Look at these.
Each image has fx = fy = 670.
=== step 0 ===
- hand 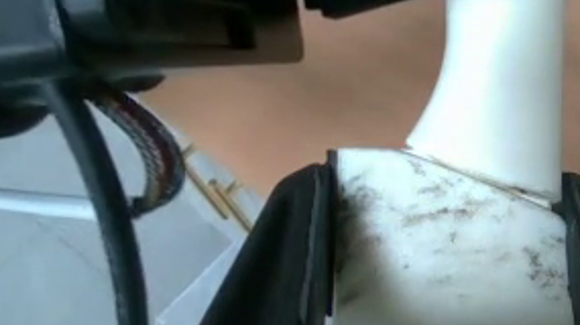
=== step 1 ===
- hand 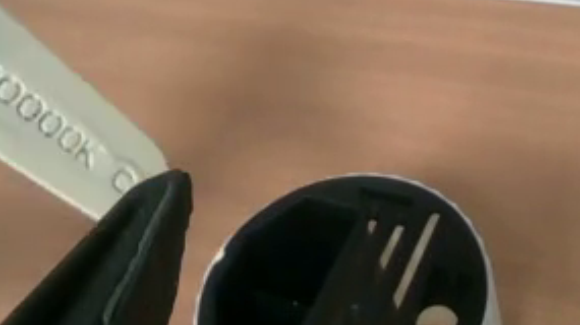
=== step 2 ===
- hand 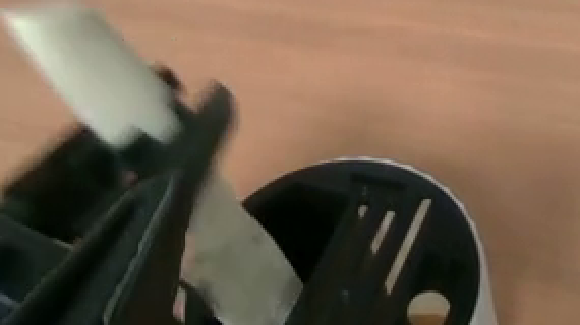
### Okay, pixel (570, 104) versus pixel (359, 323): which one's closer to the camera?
pixel (359, 323)

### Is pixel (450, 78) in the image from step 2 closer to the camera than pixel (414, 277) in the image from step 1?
nope

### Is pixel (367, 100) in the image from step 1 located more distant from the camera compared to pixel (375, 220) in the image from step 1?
yep

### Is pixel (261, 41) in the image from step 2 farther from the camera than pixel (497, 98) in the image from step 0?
yep

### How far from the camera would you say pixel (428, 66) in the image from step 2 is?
70.3 centimetres

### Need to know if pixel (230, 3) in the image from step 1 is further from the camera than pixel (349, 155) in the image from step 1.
yep

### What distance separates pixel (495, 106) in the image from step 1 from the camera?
65.3 centimetres

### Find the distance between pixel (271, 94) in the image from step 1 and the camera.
77.3 centimetres

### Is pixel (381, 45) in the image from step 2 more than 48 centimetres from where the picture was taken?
yep

